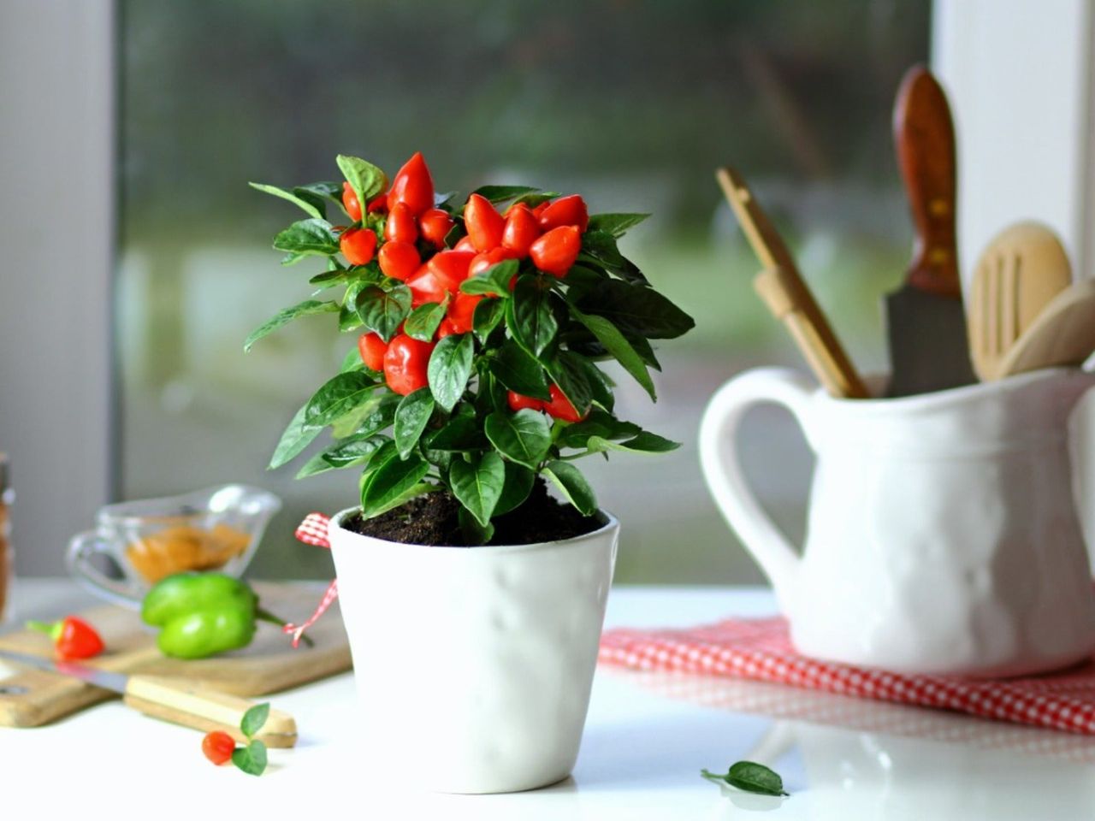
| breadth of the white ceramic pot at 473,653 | 10.7 cm. |
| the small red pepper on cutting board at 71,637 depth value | 107.6 cm. |
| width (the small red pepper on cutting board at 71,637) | 2.4 cm. |
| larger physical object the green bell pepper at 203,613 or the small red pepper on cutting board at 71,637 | The green bell pepper. |
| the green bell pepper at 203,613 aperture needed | 4.5 cm. |
